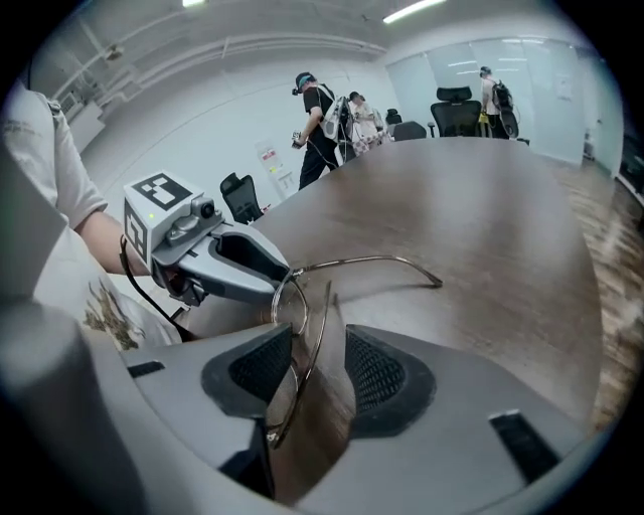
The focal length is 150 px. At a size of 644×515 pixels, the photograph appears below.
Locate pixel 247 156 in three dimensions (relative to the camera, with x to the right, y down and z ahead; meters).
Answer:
(-0.989, -1.322, 1.786)

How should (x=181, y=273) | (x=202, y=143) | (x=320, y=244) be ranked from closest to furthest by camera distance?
1. (x=181, y=273)
2. (x=320, y=244)
3. (x=202, y=143)

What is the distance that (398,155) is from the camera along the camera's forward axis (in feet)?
1.636

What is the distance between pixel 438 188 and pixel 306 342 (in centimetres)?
34.1

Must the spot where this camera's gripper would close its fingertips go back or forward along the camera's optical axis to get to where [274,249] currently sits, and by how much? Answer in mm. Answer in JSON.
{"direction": "forward", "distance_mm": 57}

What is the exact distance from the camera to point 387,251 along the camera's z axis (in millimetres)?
186

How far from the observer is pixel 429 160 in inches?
14.15

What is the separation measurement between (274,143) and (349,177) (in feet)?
6.859

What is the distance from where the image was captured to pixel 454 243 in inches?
5.81

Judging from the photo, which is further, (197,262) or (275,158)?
(275,158)

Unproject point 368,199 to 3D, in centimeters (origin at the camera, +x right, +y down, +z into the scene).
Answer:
(10.9, -11.3, 31.0)

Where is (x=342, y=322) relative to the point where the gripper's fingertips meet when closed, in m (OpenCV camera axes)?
(0.031, 0.017, 0.035)

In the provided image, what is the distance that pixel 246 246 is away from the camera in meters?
0.161

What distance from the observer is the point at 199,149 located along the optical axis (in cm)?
147.4

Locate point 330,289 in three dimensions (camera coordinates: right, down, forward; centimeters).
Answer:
(1.4, 4.5, 17.9)

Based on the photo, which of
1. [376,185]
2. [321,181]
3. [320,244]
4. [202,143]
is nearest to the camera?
[320,244]

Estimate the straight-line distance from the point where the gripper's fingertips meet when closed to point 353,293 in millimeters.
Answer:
73

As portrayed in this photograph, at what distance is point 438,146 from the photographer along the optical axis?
444mm

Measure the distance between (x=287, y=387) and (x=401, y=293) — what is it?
0.468 ft

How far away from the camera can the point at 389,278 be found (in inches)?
6.21

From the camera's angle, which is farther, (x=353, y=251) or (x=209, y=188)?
(x=209, y=188)

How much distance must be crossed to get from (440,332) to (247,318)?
0.735ft

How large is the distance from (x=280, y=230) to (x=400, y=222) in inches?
10.73

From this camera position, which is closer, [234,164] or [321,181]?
[321,181]

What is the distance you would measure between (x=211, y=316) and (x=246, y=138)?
242.3 centimetres

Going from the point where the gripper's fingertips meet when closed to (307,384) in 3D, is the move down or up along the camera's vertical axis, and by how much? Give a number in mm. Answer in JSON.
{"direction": "down", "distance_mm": 64}

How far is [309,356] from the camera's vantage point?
0.415 feet
